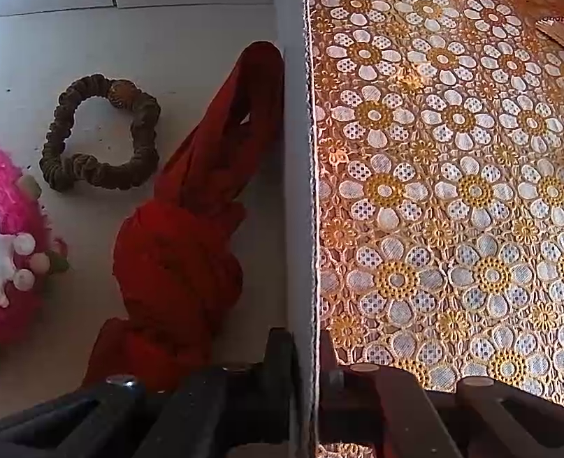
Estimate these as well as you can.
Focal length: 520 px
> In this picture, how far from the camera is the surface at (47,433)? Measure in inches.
2.8
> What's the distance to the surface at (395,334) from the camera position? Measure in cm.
22.5
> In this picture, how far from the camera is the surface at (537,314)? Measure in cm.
23.0
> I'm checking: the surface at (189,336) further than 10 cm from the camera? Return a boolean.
True
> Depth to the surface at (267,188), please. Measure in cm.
23.7
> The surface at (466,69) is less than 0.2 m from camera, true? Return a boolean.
False
